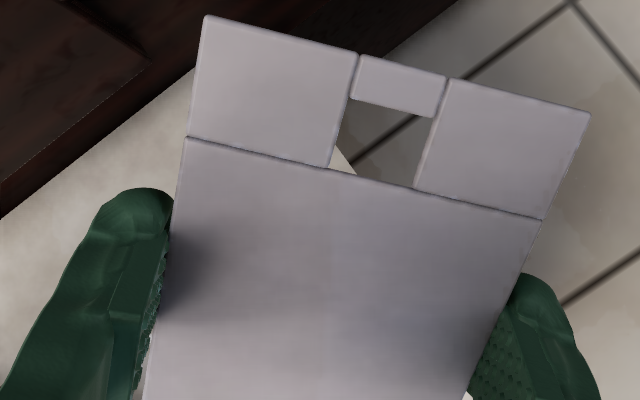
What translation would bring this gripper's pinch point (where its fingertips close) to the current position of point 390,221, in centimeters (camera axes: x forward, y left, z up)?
(-1.8, -1.2, 1.6)

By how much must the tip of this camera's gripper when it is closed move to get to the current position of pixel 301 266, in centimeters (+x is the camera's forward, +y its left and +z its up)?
(-1.4, 0.5, 0.7)

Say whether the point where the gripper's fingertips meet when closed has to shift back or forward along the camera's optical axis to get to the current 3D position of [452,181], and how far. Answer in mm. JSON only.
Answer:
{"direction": "back", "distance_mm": 22}

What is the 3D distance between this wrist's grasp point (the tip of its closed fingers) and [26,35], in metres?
0.289

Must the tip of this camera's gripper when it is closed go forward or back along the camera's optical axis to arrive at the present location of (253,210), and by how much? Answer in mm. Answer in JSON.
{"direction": "back", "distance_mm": 19}

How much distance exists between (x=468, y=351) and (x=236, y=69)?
0.249 ft

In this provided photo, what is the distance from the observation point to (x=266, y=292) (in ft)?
0.405

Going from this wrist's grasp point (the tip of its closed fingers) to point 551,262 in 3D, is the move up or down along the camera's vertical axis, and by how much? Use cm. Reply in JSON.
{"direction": "down", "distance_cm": 9.6}

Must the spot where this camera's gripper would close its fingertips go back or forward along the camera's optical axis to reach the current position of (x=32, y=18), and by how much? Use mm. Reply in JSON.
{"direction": "forward", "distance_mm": 198}

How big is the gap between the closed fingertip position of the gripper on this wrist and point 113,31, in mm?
327

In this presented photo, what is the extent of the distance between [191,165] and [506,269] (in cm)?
6.5

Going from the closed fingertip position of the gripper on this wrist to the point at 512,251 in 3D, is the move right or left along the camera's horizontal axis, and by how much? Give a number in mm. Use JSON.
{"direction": "right", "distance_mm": 36}

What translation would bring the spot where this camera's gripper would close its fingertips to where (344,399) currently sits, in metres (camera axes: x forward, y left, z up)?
(0.001, -0.004, -0.024)

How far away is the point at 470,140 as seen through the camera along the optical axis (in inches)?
4.29

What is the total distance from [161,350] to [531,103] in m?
0.090

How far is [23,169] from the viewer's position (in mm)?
512

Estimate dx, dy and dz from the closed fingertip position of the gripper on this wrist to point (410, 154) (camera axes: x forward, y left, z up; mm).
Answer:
(1054, -176, 110)

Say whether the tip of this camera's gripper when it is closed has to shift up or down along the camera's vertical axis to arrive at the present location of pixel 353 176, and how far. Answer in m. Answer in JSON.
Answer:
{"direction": "up", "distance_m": 0.025}

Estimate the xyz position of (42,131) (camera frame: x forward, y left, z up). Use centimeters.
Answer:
(43.8, 20.1, 5.0)

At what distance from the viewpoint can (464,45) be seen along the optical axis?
118.3 cm
